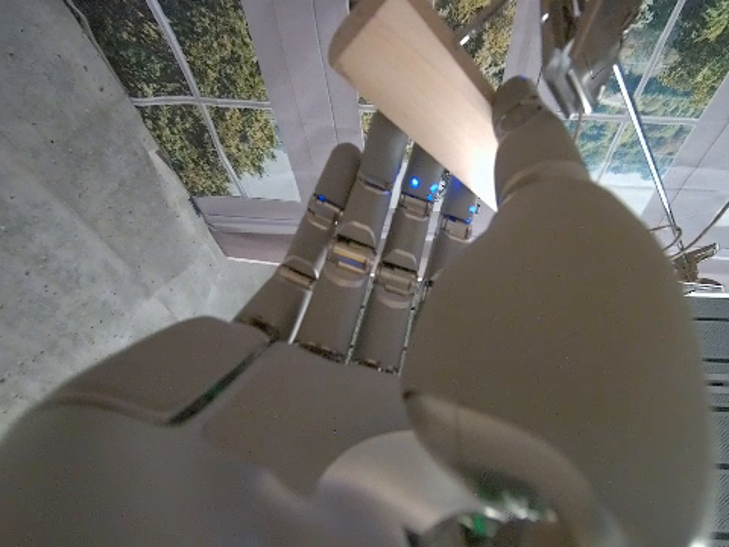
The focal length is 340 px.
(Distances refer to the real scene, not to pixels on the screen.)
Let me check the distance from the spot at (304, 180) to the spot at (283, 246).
About 22.6 cm.

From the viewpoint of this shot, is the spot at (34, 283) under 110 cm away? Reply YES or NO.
YES.

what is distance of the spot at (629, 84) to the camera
About 47.7 cm.

